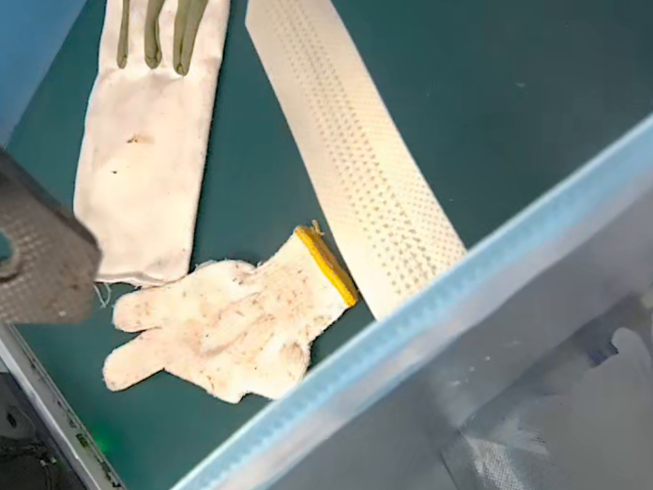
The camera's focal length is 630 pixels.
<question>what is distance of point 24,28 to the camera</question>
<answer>Approx. 0.608 m.</answer>
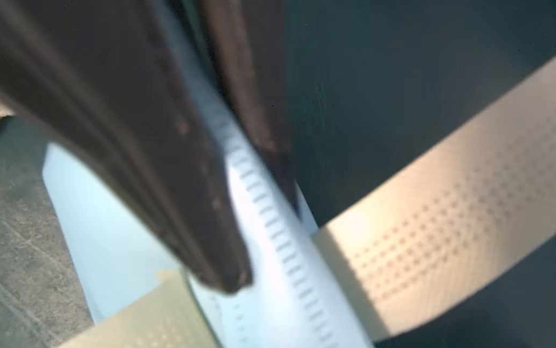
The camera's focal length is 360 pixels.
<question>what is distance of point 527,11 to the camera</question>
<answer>Approx. 0.339 m.</answer>
